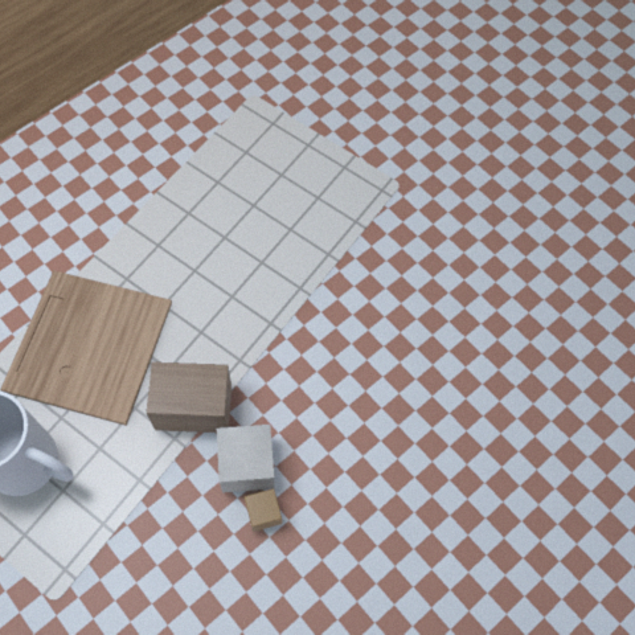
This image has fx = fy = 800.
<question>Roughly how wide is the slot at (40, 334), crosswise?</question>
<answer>1.6 cm</answer>
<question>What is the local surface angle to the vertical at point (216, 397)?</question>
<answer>90°</answer>
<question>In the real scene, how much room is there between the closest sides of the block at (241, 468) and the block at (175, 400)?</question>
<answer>0.7 cm</answer>
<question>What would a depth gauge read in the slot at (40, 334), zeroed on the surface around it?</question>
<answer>0.4 cm</answer>
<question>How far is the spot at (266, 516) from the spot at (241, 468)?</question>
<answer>5.1 cm</answer>
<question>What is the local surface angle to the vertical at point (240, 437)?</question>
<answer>90°</answer>
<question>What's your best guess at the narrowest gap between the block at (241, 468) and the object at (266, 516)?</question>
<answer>0.6 cm</answer>
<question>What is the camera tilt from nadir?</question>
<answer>25°</answer>
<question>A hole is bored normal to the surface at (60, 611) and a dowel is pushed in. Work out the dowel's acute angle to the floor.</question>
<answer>90°</answer>
